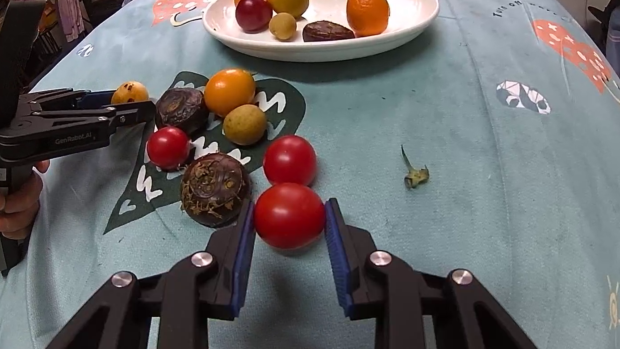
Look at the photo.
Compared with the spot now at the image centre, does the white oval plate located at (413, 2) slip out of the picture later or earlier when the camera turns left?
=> earlier
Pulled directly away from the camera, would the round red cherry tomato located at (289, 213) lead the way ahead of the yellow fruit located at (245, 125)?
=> no
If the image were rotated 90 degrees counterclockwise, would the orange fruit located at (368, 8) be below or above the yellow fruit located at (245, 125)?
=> above
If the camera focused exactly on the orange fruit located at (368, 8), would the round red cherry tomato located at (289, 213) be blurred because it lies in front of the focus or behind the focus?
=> in front of the focus
